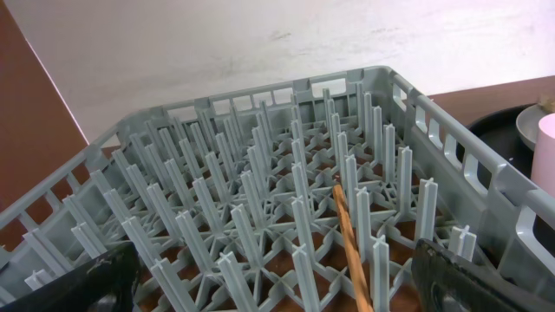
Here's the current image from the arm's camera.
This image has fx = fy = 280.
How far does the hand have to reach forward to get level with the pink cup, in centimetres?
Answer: In the gripper's forward direction, the gap from the tips to the pink cup measures 16.0 cm.
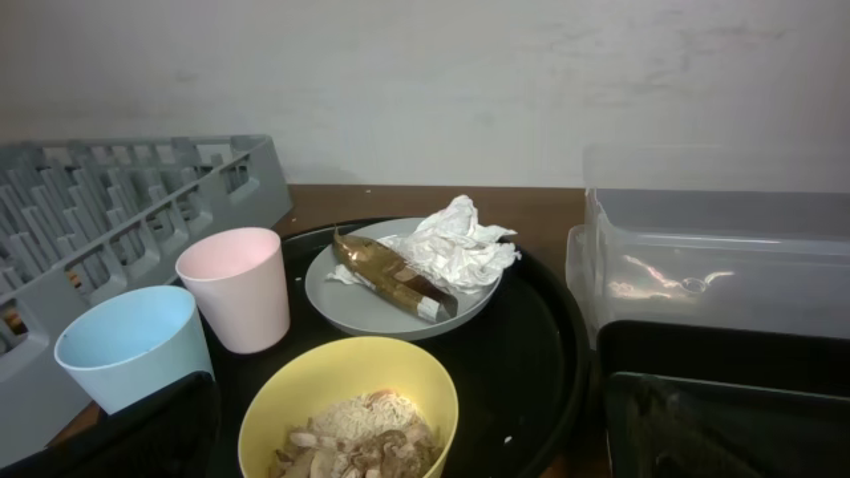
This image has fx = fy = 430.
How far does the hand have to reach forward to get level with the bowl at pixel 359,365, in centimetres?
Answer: In the gripper's forward direction, the gap from the tips to the bowl at pixel 359,365 measures 15.9 cm.
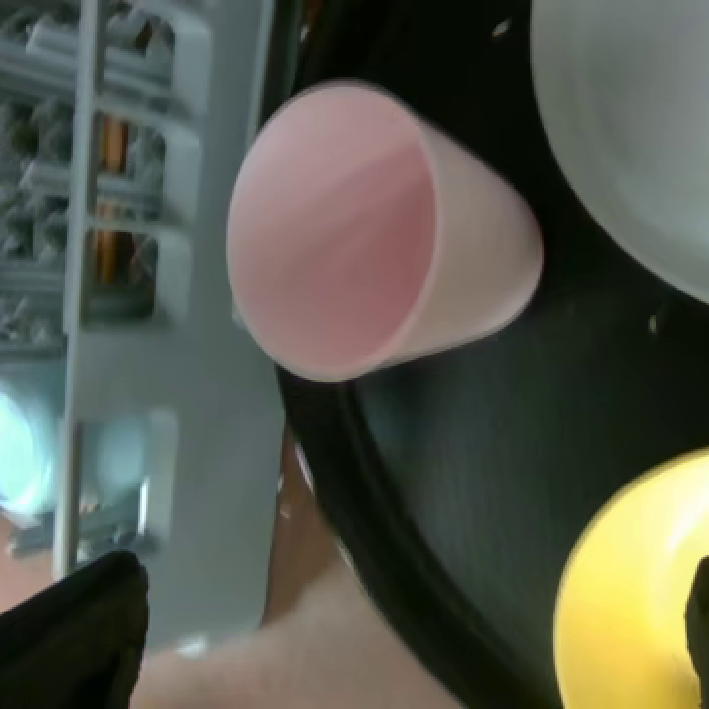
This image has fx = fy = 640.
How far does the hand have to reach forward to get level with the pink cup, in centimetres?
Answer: In the gripper's forward direction, the gap from the tips to the pink cup measures 13.9 cm.
